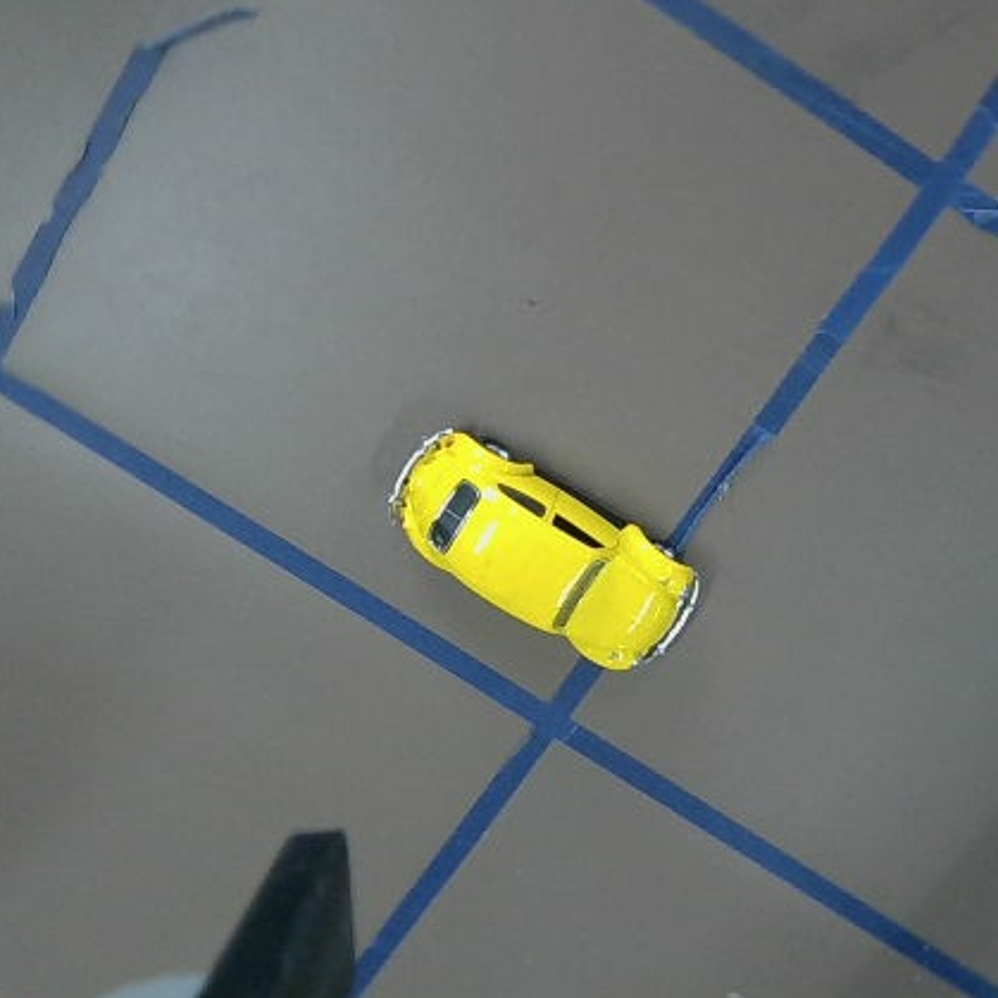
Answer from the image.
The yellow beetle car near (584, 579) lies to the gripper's left.
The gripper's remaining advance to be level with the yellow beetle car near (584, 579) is 21.3 cm.
